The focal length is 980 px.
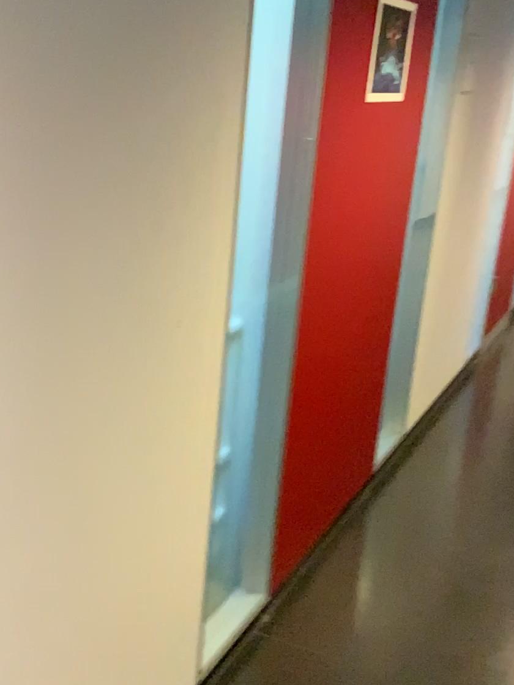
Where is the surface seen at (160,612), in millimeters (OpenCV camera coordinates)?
(-210, 587, 2113)

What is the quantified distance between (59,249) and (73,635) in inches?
28.0

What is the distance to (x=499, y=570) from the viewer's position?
10.6 feet

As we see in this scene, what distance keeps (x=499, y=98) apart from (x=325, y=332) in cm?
182

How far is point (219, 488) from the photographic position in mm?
2670

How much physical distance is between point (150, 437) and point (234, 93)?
677 mm

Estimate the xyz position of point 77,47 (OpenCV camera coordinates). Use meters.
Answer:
(-0.26, -0.42, 1.43)

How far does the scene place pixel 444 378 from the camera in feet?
15.4

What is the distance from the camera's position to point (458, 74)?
371 cm

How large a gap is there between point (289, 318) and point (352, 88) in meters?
0.65

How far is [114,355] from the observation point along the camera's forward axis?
169cm

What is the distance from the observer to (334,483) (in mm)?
3243

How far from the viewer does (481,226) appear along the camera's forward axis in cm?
428

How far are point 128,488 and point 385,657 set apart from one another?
119 cm

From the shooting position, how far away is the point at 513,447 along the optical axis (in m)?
4.31

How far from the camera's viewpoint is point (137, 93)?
5.22ft

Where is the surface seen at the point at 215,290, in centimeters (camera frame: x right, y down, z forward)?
(-8, -10, 197)
